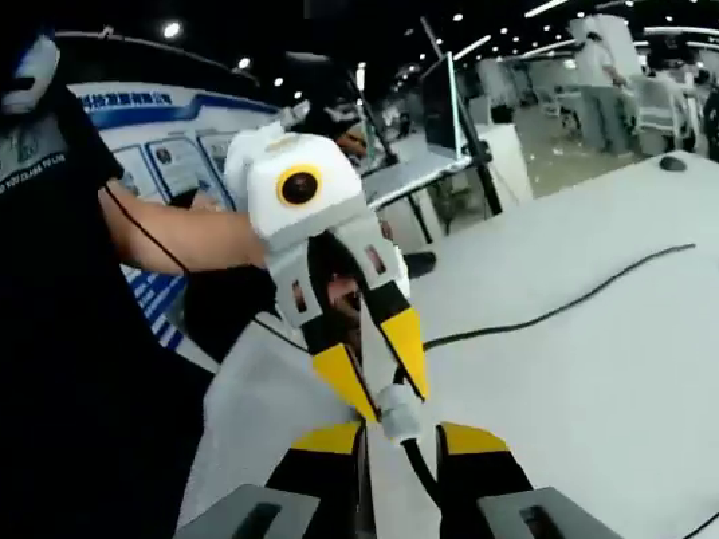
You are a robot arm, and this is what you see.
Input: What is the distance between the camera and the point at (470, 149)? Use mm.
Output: 626 mm
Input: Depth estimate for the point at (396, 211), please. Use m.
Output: 1.768 m
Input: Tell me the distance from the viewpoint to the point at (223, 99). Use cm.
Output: 230.4 cm
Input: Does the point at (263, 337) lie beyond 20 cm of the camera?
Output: yes
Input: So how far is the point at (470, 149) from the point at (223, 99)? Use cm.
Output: 279.8 cm
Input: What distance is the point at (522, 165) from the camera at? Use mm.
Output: 1656 mm
